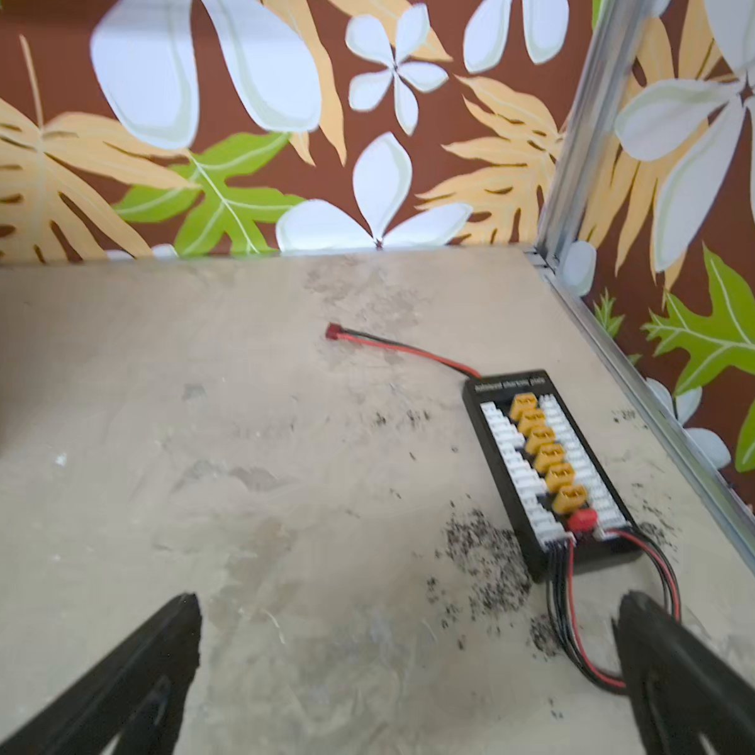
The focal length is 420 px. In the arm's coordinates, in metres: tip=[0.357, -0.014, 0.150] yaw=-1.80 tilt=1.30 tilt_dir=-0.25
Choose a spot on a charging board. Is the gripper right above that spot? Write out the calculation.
Charging board: at (548, 470)
Going straight down, the gripper lands at: (391, 746)
Error right in the picture ≈ 0.093 m
Error up in the picture ≈ 0.123 m
Picture right, in the arm's axes = (cos(yaw), sin(yaw)) = (cos(-1.80), sin(-1.80)) = (-0.227, -0.974)
Picture up, in the arm's axes = (-sin(yaw), cos(yaw)) = (0.974, -0.227)
Move = error right * picture right + error up * picture up = 0.093 * (-0.227, -0.974) + 0.123 * (0.974, -0.227) = (0.099, -0.119) m
New position = tip + move = (0.357, -0.014) + (0.099, -0.119) = (0.456, -0.133) m
Length of the move = sqrt(0.099^2 + (-0.119)^2) = 0.155 m
Lined up (within 0.02 m)? 0.155 >= 0.02, so no
